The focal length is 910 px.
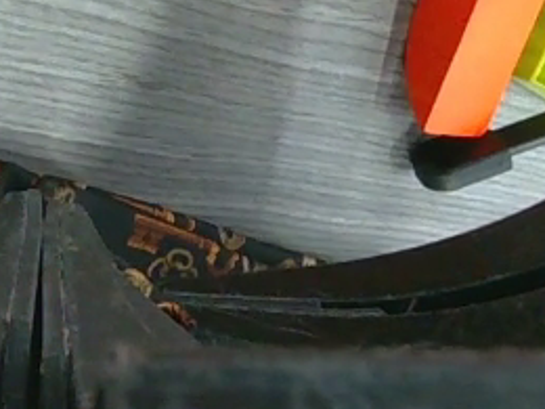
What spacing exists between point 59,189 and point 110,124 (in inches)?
0.68

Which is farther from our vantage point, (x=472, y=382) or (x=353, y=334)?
(x=353, y=334)

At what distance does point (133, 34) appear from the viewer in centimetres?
18.2

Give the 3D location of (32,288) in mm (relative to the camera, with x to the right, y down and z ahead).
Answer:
(-27, 10, 102)

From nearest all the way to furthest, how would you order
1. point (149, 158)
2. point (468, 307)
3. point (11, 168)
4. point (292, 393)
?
point (292, 393) < point (468, 307) < point (11, 168) < point (149, 158)

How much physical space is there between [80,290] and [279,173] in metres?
0.129

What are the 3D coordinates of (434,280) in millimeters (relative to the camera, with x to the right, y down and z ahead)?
(25, 12, 162)

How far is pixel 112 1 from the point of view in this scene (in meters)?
0.176

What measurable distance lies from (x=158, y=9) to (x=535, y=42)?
114 millimetres

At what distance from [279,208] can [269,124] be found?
23 millimetres

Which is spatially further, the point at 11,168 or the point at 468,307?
the point at 11,168

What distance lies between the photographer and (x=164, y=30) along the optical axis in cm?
18.7

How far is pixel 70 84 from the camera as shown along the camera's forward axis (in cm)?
17.6

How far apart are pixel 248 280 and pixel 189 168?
0.042m

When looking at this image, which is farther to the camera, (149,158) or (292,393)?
(149,158)

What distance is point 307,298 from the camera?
165 mm

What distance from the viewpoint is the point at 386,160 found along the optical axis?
9.78 inches

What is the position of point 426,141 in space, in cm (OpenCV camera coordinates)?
(3.9, -1.7, 25.3)

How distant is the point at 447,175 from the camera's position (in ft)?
0.804

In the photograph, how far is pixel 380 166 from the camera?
24.8 cm

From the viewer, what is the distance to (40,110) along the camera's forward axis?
0.571 ft

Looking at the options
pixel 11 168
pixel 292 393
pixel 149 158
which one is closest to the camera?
pixel 292 393

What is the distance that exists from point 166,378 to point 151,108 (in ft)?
0.523
